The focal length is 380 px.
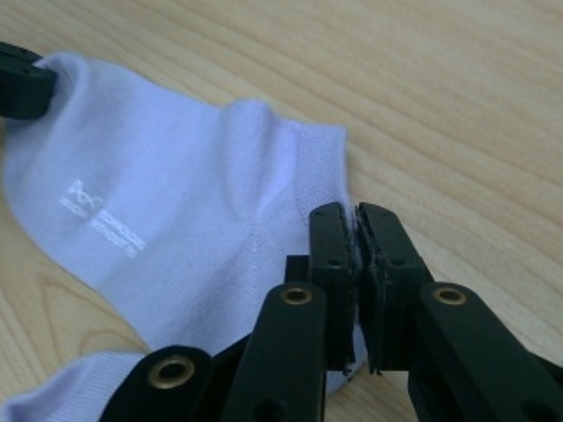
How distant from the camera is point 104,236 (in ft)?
0.476

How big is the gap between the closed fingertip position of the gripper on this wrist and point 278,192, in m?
0.023

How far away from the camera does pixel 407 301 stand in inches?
2.84

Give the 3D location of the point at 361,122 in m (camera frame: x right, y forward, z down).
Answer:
(0.031, 0.147, -0.035)

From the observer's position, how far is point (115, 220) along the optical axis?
142 millimetres

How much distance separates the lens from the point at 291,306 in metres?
0.067

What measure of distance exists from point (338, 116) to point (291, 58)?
0.041m

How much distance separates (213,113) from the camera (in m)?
0.159

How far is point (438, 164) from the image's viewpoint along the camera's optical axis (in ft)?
0.430

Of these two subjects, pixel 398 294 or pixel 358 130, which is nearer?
pixel 398 294

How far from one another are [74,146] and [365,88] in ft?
0.393

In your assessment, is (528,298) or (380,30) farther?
(380,30)

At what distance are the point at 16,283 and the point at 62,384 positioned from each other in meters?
0.067

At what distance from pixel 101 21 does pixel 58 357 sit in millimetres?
171

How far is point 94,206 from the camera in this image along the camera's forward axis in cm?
15.1

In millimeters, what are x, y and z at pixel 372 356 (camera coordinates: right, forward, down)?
(19, 78, 30)

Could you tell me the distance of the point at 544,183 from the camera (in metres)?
0.120

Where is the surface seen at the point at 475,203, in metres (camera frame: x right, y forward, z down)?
(0.065, 0.122, -0.003)

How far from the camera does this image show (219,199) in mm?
124

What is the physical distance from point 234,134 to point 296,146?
0.024m

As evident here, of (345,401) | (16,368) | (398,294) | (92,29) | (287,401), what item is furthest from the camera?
(92,29)

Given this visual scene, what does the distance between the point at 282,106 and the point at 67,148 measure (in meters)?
0.088

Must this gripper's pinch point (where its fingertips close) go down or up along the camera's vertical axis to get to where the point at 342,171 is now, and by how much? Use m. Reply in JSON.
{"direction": "up", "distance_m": 0.018}

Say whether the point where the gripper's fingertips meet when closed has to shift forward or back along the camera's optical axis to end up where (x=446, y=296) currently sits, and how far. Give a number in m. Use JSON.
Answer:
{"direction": "back", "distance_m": 0.043}

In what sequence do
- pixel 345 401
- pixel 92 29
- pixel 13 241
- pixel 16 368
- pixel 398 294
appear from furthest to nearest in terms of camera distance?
pixel 92 29, pixel 13 241, pixel 16 368, pixel 345 401, pixel 398 294

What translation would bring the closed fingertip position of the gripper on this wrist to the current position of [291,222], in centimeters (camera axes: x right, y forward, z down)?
(-1.6, -0.3, -0.3)

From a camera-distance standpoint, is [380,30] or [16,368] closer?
[16,368]
